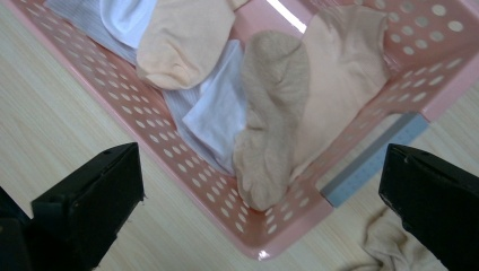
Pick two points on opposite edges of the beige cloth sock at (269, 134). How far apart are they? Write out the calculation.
Physical span ≈ 15.9 cm
Endpoints: (262, 209), (279, 33)
Span in pixels = sqrt((279 - 262)^2 + (209 - 33)^2) = 177 px
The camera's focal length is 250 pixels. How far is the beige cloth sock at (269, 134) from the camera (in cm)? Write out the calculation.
Depth = focal length * physical span / span in pixels = 250 * 15.9 / 177 = 22.5 cm
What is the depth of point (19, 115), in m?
0.27
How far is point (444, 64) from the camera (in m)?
0.17
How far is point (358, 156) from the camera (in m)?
0.17
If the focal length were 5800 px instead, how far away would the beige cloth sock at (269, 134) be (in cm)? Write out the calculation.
Depth = focal length * physical span / span in pixels = 5800 * 15.9 / 177 = 521.0 cm
